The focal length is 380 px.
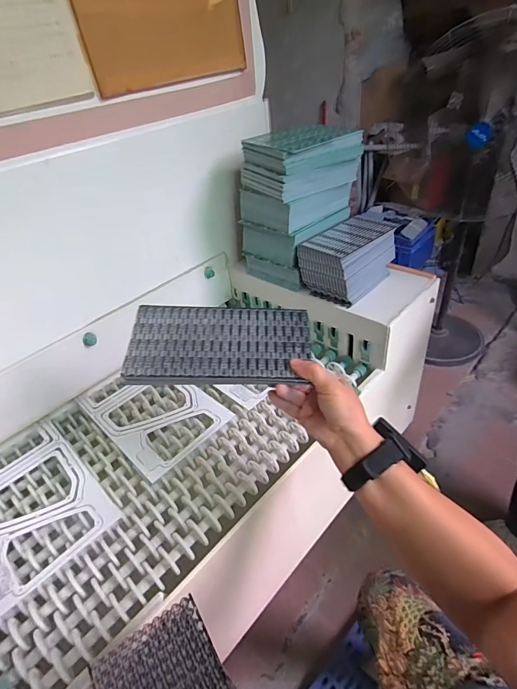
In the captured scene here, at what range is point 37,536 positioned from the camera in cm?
53.9

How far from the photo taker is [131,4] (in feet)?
1.887

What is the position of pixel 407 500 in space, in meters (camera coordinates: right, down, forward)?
(0.149, 0.156, 0.382)

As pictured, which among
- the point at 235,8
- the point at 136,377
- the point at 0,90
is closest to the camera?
the point at 136,377

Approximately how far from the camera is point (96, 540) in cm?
51.7

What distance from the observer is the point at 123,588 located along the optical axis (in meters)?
0.480

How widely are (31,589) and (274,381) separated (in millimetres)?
399

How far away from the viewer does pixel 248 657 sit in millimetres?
1144

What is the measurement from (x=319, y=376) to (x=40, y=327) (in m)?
0.547

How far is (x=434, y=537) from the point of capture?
365 mm

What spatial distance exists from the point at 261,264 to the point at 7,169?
45.2cm

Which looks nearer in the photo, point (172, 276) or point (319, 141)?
point (319, 141)

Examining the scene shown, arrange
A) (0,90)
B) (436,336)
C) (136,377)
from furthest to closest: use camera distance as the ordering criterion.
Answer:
(436,336) > (0,90) > (136,377)

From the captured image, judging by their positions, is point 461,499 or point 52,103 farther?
point 461,499

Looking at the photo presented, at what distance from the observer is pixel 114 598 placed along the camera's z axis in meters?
0.465

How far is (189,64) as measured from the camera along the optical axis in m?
0.667

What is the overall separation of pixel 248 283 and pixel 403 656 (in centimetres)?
71.6

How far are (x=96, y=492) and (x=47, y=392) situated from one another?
0.278 metres

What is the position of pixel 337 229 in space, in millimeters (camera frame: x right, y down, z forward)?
(152, -222, 738)

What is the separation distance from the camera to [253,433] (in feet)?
2.109

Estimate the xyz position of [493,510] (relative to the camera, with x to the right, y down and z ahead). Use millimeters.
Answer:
(961, 678, 1563)

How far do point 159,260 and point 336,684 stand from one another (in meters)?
1.223

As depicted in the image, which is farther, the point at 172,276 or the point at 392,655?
the point at 172,276
